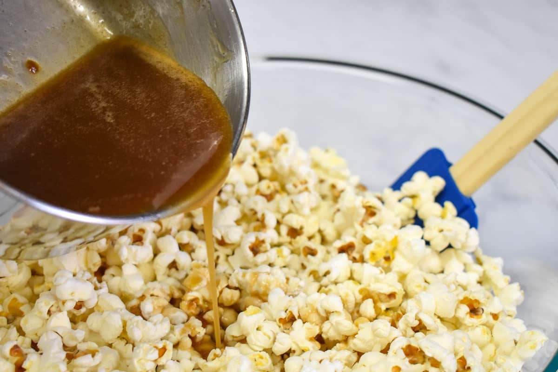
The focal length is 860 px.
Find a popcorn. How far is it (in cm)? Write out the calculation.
Location: (147, 328)
Opposite edges: (126, 331), (169, 326)
Size in pixels = sqrt((169 - 126)^2 + (331 - 326)^2) = 43 px
Physical size ≈ 2.4 cm
Distance from the camera = focal length * physical size / size in pixels = 860 * 2.4 / 43 = 48.0 cm
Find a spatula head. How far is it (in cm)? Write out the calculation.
Location: (450, 189)
Opposite edges: (416, 161), (477, 220)
Size in pixels = sqrt((477 - 416)^2 + (220 - 161)^2) = 85 px
Physical size ≈ 5.7 cm
Distance from the camera = focal length * physical size / size in pixels = 860 * 5.7 / 85 = 57.7 cm
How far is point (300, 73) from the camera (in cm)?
68.4
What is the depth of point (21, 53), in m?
0.473
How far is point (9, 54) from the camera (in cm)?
47.0
